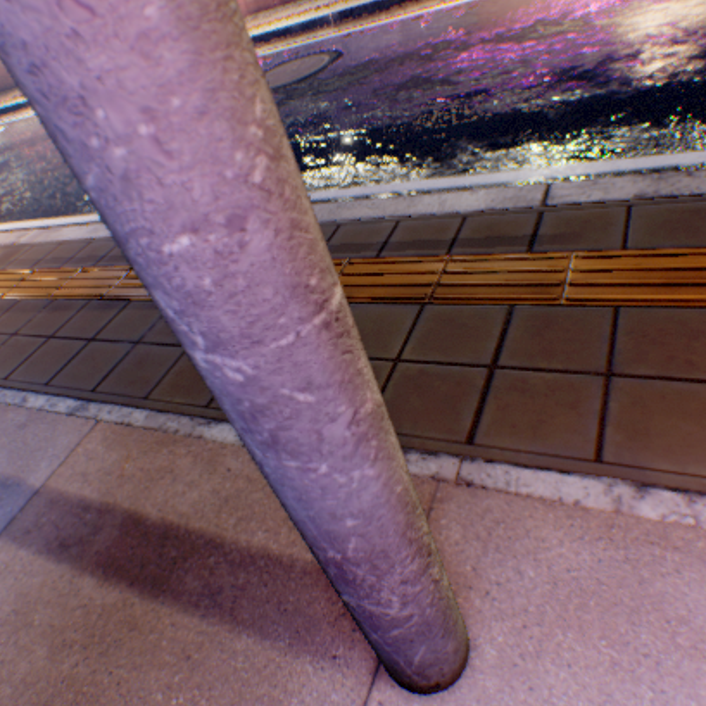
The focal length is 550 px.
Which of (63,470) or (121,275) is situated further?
(121,275)

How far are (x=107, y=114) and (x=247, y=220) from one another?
0.46ft

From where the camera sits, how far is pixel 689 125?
3.13 m

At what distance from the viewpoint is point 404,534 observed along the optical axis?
87 centimetres

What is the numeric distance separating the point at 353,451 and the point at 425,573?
1.22 ft

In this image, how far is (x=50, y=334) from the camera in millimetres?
3023

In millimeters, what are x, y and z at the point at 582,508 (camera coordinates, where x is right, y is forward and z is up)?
(575, 1420, -390)

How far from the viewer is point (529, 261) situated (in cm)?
225

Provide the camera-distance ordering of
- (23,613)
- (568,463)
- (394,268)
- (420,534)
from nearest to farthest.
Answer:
(420,534) < (568,463) < (23,613) < (394,268)

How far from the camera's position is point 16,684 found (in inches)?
58.6

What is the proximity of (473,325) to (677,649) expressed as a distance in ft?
3.84

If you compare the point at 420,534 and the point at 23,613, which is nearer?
the point at 420,534

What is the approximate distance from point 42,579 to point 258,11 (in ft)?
38.9

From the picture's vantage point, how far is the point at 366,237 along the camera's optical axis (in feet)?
9.19

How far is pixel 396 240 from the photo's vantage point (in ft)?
8.82

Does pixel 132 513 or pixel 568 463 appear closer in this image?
pixel 568 463

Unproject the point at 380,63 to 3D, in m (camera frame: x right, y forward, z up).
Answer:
(0.30, 6.18, 3.27)

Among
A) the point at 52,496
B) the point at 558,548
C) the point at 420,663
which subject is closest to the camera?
the point at 420,663

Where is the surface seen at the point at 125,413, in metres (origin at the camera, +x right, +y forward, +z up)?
(-0.95, 2.27, -0.25)

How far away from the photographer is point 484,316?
208 cm

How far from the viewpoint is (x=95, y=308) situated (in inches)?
122

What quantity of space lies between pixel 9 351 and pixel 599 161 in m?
3.46

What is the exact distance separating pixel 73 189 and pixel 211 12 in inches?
259
